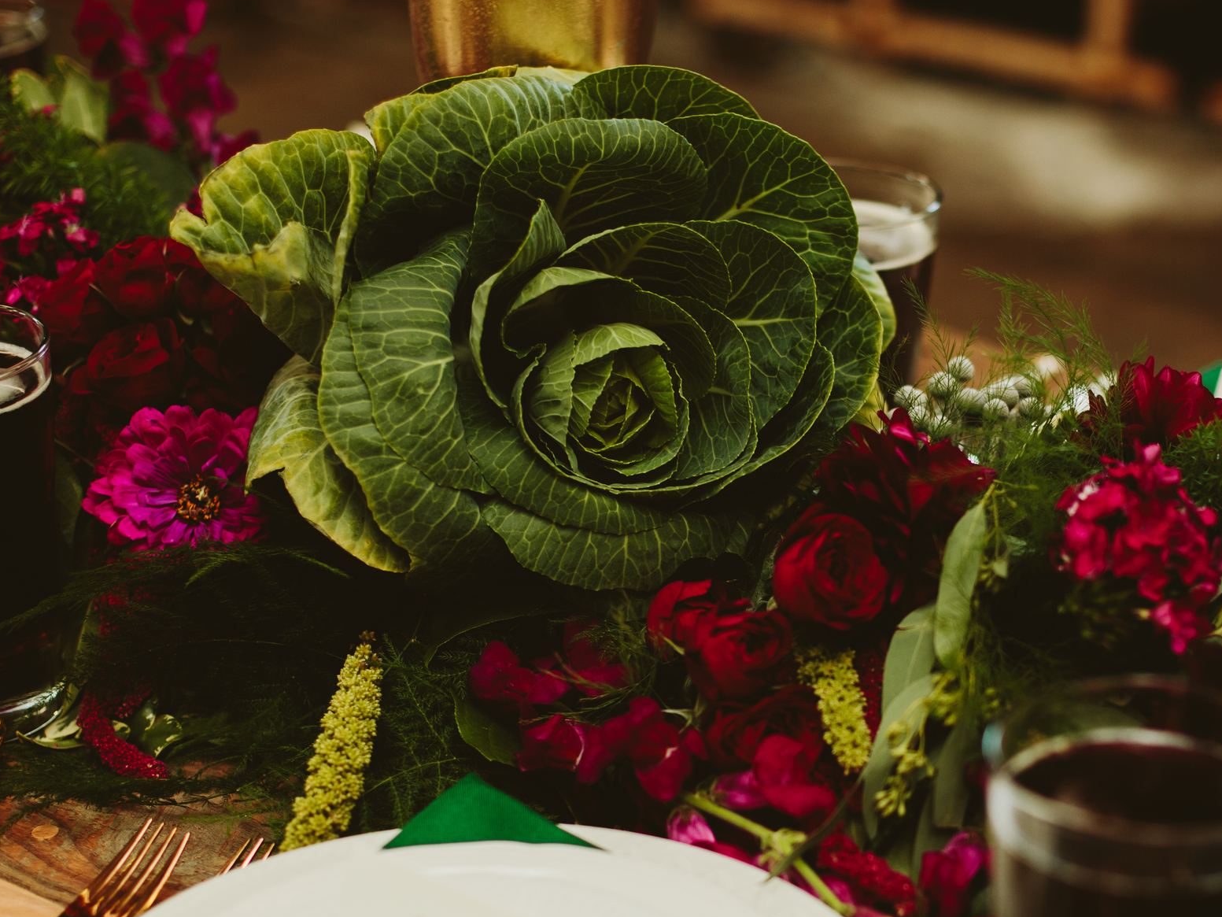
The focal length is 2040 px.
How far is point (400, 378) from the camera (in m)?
0.740
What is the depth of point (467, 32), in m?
0.885
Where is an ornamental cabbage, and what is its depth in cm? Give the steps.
Position in the image: (545, 320)
Endpoints: (174, 232), (887, 327)
Span in pixels = √((887 − 174)² + (327 − 232)²) = 719 px
True span ≈ 27.1 cm
Depth = focal length × true span ÷ span in pixels = 2040 × 27.1 ÷ 719 = 76.9 cm
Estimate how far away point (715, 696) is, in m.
0.730
